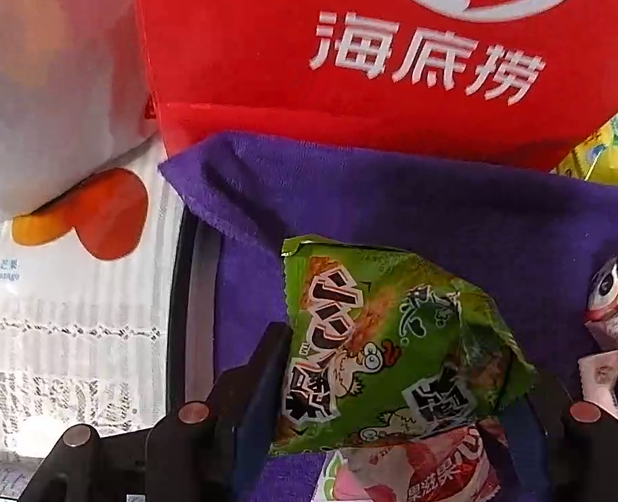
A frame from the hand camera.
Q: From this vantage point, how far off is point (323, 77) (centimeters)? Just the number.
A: 15.3
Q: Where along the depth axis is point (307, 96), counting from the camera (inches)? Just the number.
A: 6.4
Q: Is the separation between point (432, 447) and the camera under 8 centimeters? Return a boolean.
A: False
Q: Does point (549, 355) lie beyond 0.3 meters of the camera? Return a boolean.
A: False
